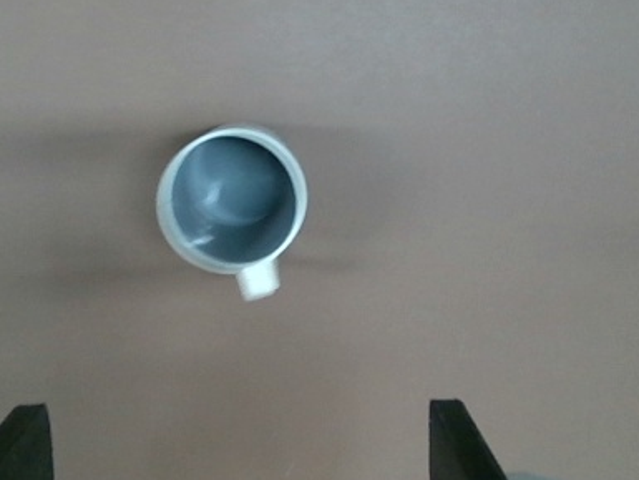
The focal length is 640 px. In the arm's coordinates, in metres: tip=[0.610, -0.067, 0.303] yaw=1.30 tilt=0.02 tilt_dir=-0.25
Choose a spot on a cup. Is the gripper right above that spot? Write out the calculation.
Cup: pixel (233, 198)
Spot straight below the gripper: (263, 205)
Gap right in the image ≈ -0.021 m
Gap up in the image ≈ 0.005 m
Image right, in the arm's axes = (cos(yaw), sin(yaw)) = (cos(1.30), sin(1.30)) = (0.267, 0.964)
Image up, in the arm's axes = (-sin(yaw), cos(yaw)) = (-0.964, 0.267)
Move = gap right · image right + gap up · image up = -0.021 · (0.267, 0.964) + 0.005 · (-0.964, 0.267) = (-0.010, -0.019) m
New position = tip + move = (0.610, -0.067) + (-0.010, -0.019) = (0.600, -0.086) m
Length of the move = √((-0.010)² + (-0.019)²) = 0.021 m
Lined up (within 0.02 m)? 0.021 ≥ 0.02, so no
